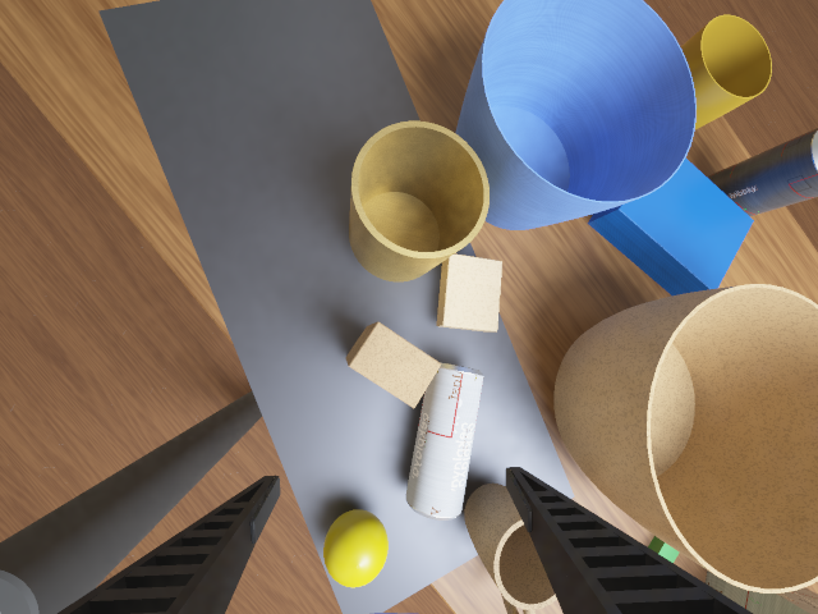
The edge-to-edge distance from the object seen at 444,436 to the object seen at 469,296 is 4 cm.
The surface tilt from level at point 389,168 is 89°.
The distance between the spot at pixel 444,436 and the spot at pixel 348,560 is 12 cm.
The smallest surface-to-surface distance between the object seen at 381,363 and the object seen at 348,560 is 11 cm.
